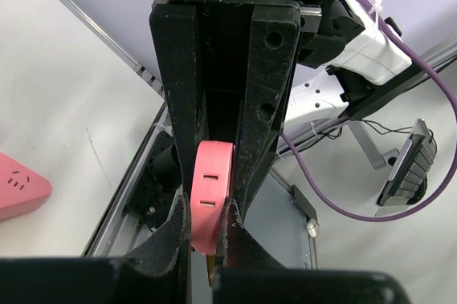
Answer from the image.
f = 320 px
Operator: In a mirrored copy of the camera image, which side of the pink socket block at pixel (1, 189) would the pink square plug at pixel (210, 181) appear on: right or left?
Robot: Left
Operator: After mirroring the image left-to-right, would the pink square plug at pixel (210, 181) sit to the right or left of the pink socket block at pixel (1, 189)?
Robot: Left
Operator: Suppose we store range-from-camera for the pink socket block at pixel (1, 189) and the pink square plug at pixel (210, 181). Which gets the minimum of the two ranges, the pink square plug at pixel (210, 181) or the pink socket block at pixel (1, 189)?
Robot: The pink square plug
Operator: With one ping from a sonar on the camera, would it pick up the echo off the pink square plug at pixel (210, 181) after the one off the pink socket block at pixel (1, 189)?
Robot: No
